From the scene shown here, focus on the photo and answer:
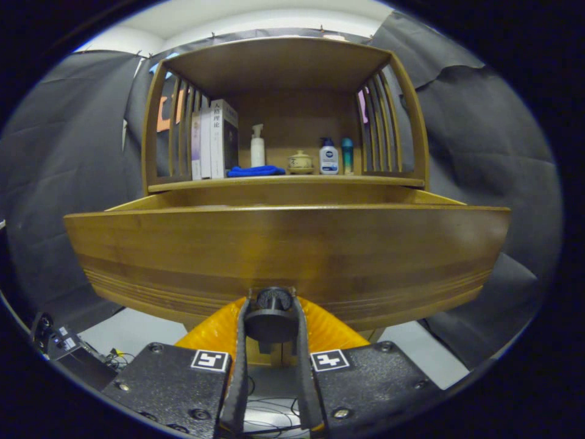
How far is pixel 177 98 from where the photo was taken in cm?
33.7

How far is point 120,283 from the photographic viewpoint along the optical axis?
0.472 ft

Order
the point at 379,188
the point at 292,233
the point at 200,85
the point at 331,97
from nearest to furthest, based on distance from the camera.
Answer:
the point at 292,233, the point at 379,188, the point at 200,85, the point at 331,97

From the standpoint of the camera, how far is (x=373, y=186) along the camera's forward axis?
0.354 meters

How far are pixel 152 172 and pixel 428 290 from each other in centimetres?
48.3

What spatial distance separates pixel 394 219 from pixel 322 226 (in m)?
0.057

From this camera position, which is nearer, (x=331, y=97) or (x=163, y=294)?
(x=163, y=294)

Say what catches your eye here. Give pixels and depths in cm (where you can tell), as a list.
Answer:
- slim teal bottle (347, 156): 59.5 cm
- pale floor (134, 332)
- small lidded ceramic pot (300, 161): 54.9 cm
- white pump bottle (258, 146): 56.3 cm
- folded blue cloth (255, 172): 48.9 cm
- dark round knob (272, 316)

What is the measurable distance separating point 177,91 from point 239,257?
20.63 inches

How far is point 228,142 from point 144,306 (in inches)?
20.28

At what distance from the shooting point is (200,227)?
13.1cm

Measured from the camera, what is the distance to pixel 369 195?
360 mm

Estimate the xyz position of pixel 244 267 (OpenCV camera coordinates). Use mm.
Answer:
(-36, 42, 142)

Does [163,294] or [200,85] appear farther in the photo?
[200,85]

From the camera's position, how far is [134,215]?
0.408 feet

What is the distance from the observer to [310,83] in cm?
48.3

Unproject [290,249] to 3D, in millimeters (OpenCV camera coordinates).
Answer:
(-1, 25, 140)

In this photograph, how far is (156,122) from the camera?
0.281 meters
